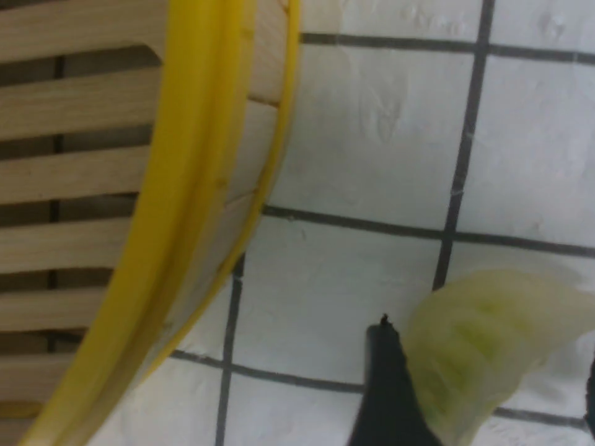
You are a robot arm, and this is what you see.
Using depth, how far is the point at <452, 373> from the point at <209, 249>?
My estimate is 5.7 centimeters.
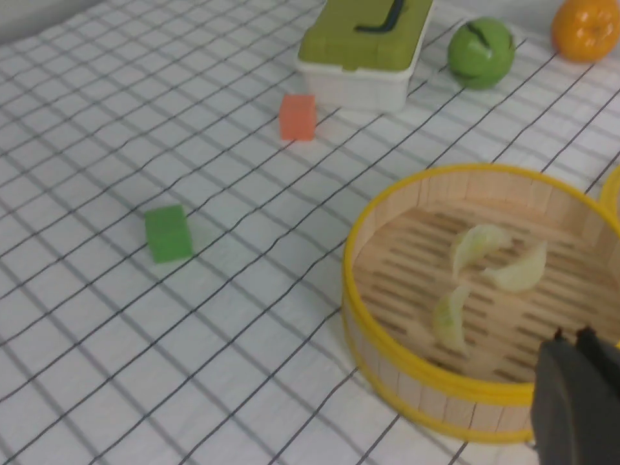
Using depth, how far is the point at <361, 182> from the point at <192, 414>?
My estimate is 28.4 centimeters.
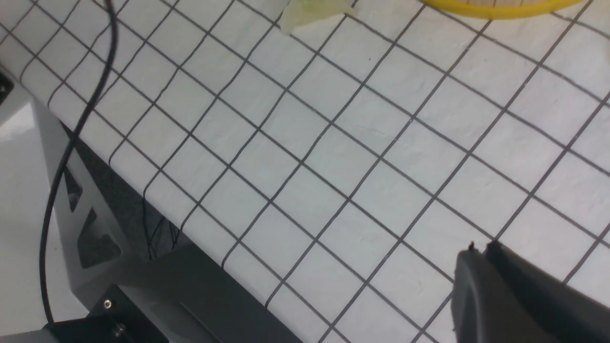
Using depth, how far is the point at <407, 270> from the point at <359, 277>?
My estimate is 3.5 centimeters.
